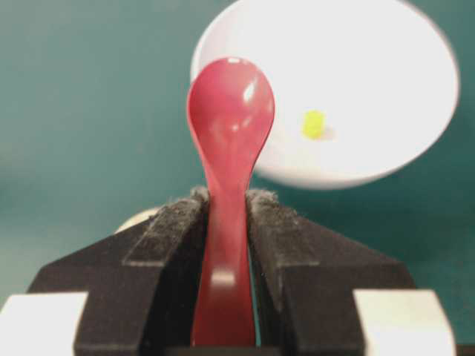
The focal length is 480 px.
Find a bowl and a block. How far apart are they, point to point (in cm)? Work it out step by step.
Bowl: at (371, 75), depth ≈ 33.3 cm
Block: at (315, 124), depth ≈ 31.5 cm
Gap in the image plane ≈ 5.5 cm
Depth gap = 33.3 - 31.5 = 1.8 cm
Straight-line distance = sqrt(gap in the image plane^2 + depth gap^2) = sqrt(5.5^2 + 1.8^2) = 5.8 cm
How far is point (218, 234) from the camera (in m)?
0.14
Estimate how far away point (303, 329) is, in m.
0.08
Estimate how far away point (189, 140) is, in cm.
34.2
